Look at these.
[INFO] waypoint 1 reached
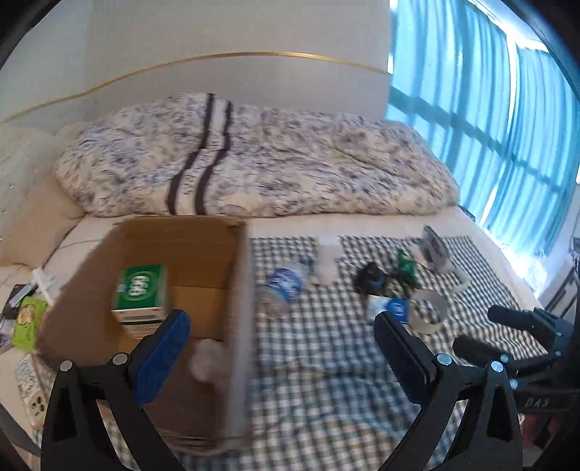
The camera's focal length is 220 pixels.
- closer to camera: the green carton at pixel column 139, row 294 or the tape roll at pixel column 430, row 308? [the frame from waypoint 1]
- The green carton.
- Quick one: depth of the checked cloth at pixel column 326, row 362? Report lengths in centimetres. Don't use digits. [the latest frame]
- Twenty-eight centimetres.
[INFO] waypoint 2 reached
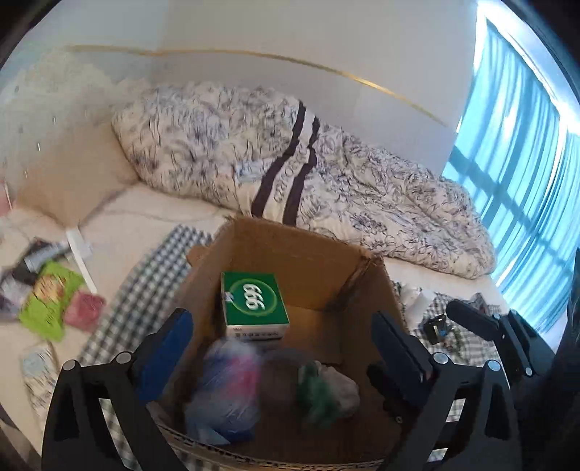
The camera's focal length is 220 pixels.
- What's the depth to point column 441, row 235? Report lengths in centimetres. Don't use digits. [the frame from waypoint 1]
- Fifty-five centimetres.
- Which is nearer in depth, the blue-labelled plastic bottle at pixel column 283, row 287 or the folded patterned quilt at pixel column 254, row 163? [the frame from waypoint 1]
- The blue-labelled plastic bottle.
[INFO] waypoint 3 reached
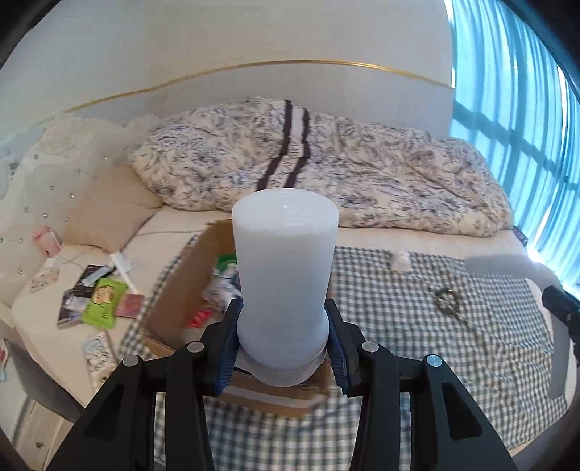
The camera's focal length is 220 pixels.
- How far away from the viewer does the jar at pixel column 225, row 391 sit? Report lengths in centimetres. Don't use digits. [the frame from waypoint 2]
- Eighteen centimetres.
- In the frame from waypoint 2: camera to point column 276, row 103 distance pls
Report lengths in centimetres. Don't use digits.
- Seventy-two centimetres.
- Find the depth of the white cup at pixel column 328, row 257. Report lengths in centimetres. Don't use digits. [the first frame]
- Thirty-seven centimetres.
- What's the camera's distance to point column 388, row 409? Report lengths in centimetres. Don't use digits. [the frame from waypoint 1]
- Twenty-two centimetres.
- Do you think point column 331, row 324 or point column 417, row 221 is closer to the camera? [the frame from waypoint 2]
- Point column 331, row 324.
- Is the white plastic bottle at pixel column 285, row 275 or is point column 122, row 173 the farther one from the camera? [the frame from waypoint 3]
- Point column 122, row 173.
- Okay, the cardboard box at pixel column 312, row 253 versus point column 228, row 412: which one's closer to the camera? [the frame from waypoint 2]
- Point column 228, row 412.
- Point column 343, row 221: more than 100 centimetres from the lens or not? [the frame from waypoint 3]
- No.
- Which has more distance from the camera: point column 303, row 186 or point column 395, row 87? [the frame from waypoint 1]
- Point column 395, row 87.
